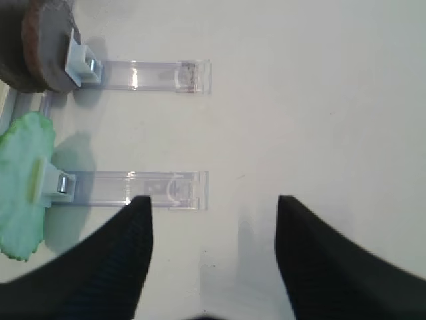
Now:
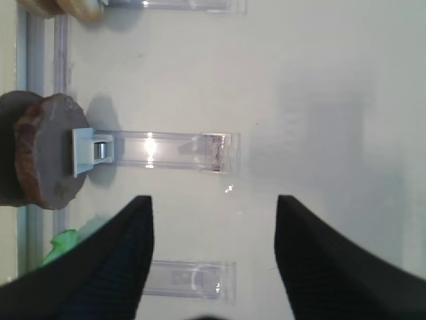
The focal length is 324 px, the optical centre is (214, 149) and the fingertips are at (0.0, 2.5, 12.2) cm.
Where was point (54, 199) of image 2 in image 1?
[46, 69]
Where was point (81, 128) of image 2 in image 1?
[76, 40]
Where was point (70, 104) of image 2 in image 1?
[71, 19]
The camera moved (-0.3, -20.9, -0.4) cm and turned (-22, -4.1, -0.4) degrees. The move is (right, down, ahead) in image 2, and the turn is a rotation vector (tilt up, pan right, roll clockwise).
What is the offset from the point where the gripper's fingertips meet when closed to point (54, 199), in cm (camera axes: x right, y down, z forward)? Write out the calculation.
Same point in image 1: (46, 69)
Lens distortion: small
With the camera's turn undone = (46, 69) rotated by (22, 4.1, 0.4) degrees = (47, -80)
Shift in y = -80 - 199 = -279 px
Pixels from centre = -80 - 149 = -229 px
Depth = (focal length * move down - pixels from centre * move ahead) / shift = (324 * (-20.9) - (-229) * (-0.4)) / (-279) = (-6771.6 - 91.6) / (-279) = -6863.2 / (-279) = 24.6 cm
Right of the camera = (x - centre x) * depth / focal length = (54 - 214) * 24.6 / 324 = -12.1 cm
Down from the camera = (y - centre y) * depth / focal length = (199 - 149) * 24.6 / 324 = 3.8 cm
Offset = (right, down, depth) - fingertips = (-12.1, 3.8, 24.6) - (0.0, 2.5, 12.2) = (-12.1, 1.3, 12.4) cm
Between the fingers? no
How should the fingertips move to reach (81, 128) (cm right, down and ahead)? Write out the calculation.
Same point in image 1: (76, 40)
Lens distortion: small
With the camera's turn undone = (76, 40) rotated by (22, 4.1, 0.4) degrees = (75, -123)
Shift in y = -123 - 128 = -251 px
Pixels from centre = -123 - 149 = -272 px
Depth = (focal length * move down - pixels from centre * move ahead) / shift = (324 * (-20.9) - (-272) * (-0.4)) / (-251) = (-6771.6 - 108.8) / (-251) = -6880.4 / (-251) = 27.4 cm
Right of the camera = (x - centre x) * depth / focal length = (81 - 214) * 27.4 / 324 = -11.2 cm
Down from the camera = (y - centre y) * depth / focal length = (128 - 149) * 27.4 / 324 = -1.8 cm
Offset = (right, down, depth) - fingertips = (-11.2, -1.8, 27.4) - (0.0, 2.5, 12.2) = (-11.2, -4.3, 15.2) cm
Between the fingers? no
